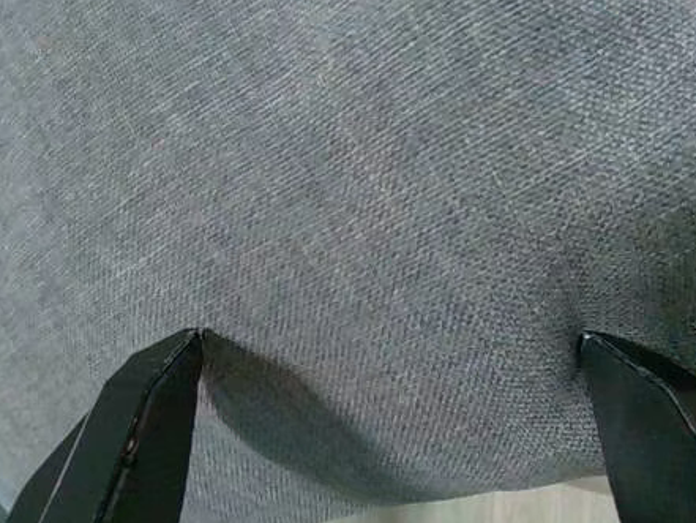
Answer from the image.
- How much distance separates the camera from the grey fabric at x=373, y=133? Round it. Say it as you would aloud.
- Ten centimetres
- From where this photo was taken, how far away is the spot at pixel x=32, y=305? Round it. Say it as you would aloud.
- Thirteen centimetres
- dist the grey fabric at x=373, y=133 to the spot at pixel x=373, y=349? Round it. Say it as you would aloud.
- Three centimetres
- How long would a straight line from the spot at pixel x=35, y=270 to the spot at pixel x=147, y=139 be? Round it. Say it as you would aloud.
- Four centimetres
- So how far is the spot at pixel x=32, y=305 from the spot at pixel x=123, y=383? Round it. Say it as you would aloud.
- Five centimetres
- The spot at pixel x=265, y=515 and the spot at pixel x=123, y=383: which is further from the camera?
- The spot at pixel x=265, y=515
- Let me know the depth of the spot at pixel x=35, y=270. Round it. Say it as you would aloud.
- Twelve centimetres
